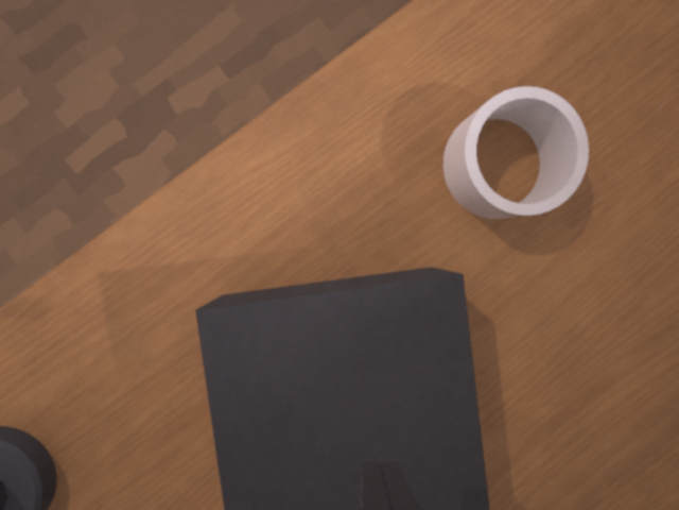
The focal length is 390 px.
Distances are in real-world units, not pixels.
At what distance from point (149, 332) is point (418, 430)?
22.2 centimetres

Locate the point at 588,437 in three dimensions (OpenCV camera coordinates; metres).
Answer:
(0.219, 0.160, 0.340)

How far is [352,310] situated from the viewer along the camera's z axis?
0.251 meters

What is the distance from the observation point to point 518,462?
0.337 metres

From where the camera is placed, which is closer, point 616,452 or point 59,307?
point 59,307

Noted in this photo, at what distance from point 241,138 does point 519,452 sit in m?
0.357

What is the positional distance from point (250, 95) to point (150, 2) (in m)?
0.360

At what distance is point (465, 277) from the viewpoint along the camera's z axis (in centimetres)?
32.8

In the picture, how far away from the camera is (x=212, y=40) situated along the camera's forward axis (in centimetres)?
105.7

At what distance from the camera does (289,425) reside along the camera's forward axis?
25.1 cm

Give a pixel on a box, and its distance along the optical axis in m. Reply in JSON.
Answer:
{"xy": [344, 391], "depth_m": 0.252}

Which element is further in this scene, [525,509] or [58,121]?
[58,121]

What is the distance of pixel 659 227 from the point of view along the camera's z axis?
0.337 m

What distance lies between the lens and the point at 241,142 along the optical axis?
0.313 metres

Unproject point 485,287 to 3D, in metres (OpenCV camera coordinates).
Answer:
(0.125, 0.028, 0.330)

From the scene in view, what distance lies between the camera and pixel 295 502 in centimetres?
25.3

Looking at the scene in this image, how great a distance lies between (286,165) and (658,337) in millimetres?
357

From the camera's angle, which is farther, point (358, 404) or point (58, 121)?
point (58, 121)
